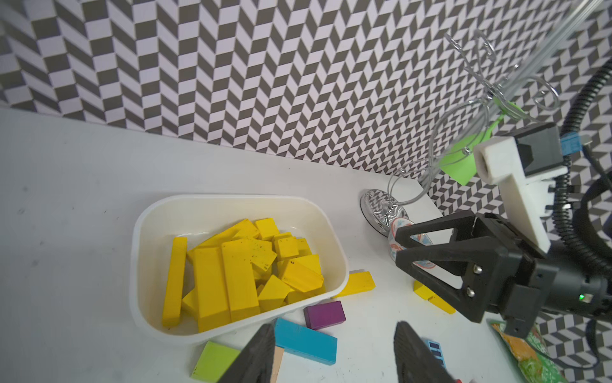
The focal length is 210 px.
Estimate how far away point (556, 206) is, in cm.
16.3
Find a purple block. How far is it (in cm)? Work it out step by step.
Pixel: (325, 314)
Opposite edges: (305, 320), (343, 310)
Apparent size = √((343 − 305)² + (320 − 310)²) = 39 px
Real size ≈ 6.2 cm
Depth = focal length × real size / apparent size = 210 × 6.2 / 39 = 33.4 cm
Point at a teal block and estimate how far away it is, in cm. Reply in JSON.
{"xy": [305, 340], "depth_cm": 28.3}
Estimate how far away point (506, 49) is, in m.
0.582
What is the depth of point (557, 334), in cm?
54.8
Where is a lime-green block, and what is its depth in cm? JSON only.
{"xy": [215, 360], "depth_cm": 22.9}
